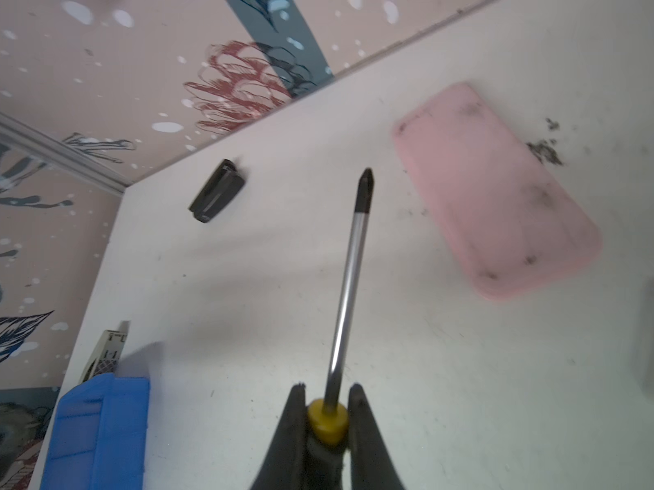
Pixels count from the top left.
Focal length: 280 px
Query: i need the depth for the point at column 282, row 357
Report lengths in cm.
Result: 31.6 cm
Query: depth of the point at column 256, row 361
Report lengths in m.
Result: 0.333 m
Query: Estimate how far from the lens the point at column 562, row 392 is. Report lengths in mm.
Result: 195 mm
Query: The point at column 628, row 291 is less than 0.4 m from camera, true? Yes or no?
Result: yes
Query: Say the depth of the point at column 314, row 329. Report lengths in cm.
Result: 30.7 cm
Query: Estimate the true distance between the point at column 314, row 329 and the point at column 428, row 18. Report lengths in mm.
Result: 427 mm
